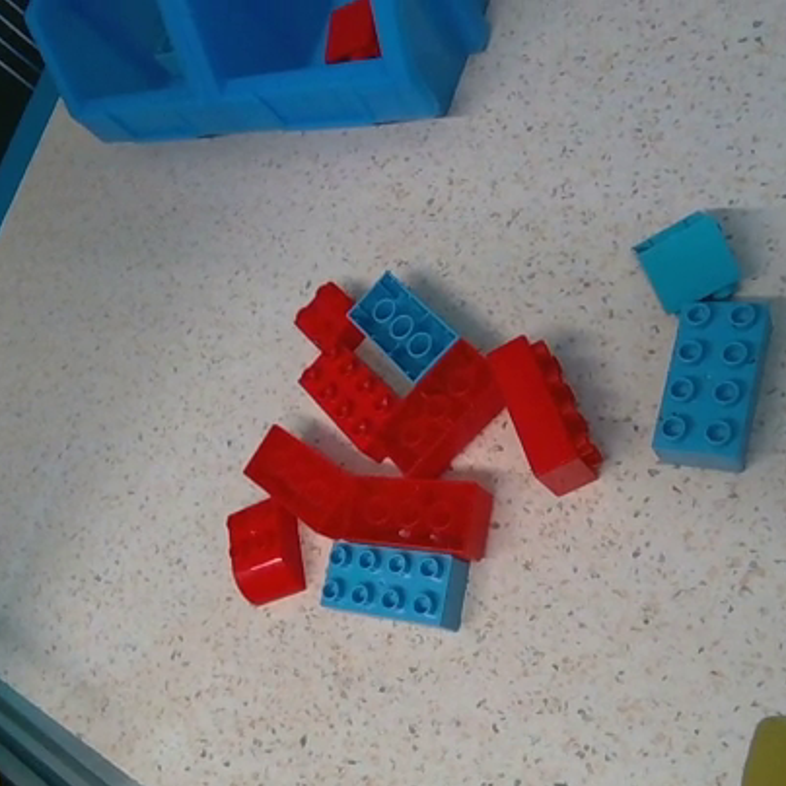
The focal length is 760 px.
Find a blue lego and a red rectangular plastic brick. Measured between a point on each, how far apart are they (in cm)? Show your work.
Blue lego: at (687, 259), depth: about 30.6 cm
Red rectangular plastic brick: at (561, 454), depth: about 30.4 cm
Difference in the image plane: about 9.4 cm
Depth difference = 30.6 - 30.4 = 0.2 cm
Total distance = sqrt(difference in the image plane^2 + depth difference^2) = sqrt(9.4^2 + 0.2^2) = 9.4 cm
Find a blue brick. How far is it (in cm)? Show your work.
Pixel: (709, 405)
Edges: (696, 466), (729, 302)
Apparent span = sqrt((729 - 696)^2 + (466 - 302)^2) = 167 px
Actual span: about 6.6 cm
Depth = focal length * actual span / apparent span = 760 * 6.6 / 167 = 30.0 cm
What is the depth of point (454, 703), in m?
0.328
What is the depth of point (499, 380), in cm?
32.9
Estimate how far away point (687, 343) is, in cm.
29.8
